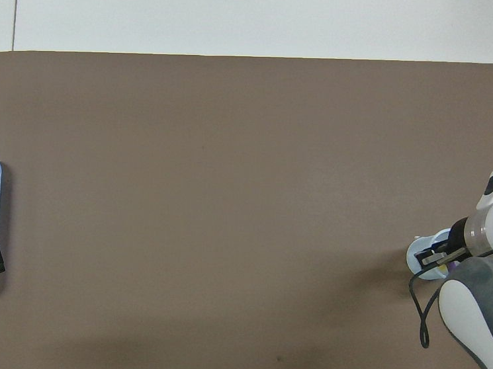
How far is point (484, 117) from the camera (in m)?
0.93
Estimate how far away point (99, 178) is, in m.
0.90
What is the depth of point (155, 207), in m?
0.89
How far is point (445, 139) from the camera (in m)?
0.92
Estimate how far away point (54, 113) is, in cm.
92.0
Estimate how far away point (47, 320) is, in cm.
85.4
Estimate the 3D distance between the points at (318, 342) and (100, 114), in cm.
62.1
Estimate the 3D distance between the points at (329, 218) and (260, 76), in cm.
32.4
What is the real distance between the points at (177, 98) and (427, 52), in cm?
52.8
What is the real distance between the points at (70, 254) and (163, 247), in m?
0.18
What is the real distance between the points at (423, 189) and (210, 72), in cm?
48.9
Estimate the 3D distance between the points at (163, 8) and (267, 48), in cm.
23.6
